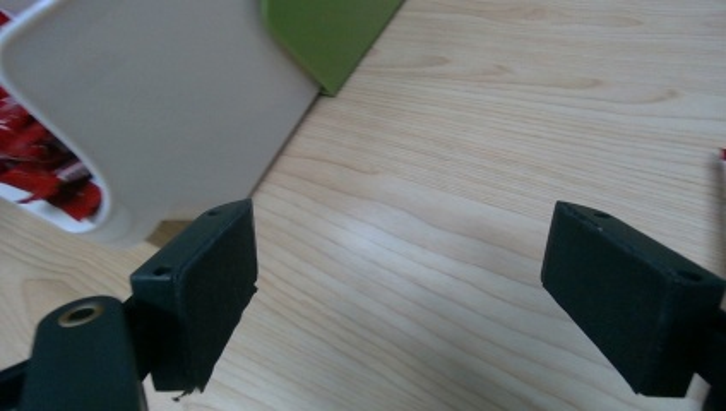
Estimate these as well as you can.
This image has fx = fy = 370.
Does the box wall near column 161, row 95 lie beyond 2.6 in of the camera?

yes

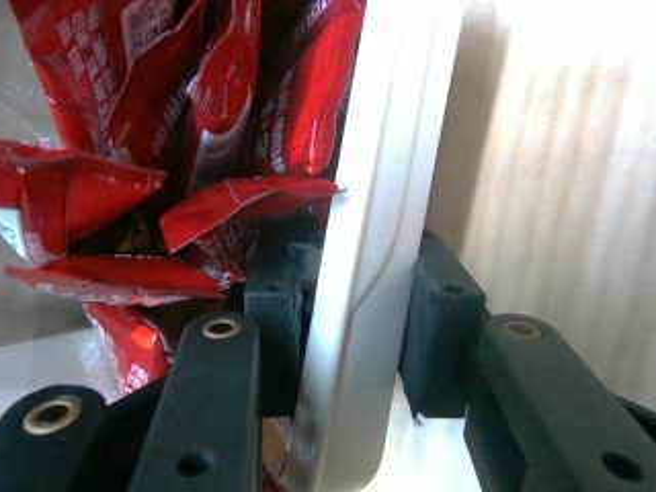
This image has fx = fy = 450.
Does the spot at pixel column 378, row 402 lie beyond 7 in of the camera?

no

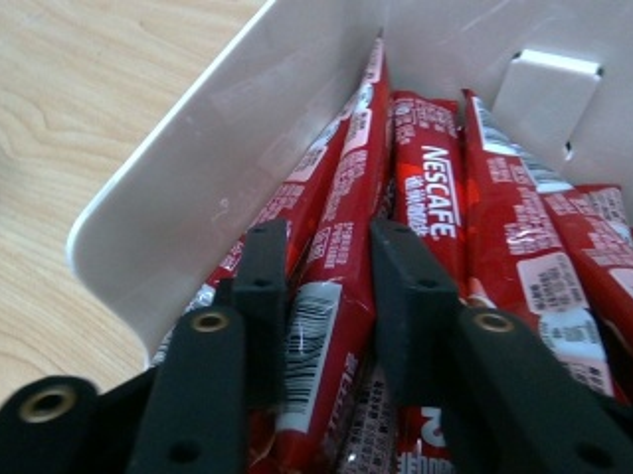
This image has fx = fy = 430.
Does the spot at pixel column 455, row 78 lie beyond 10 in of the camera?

no

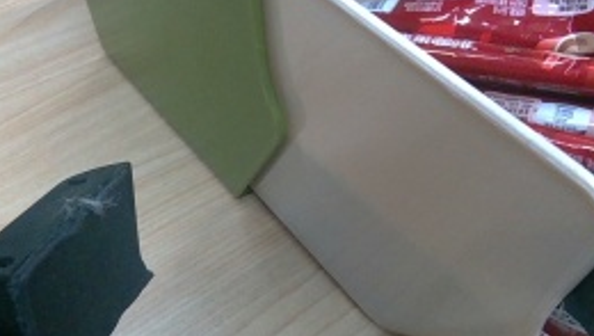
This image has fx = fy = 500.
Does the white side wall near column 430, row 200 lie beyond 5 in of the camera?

no

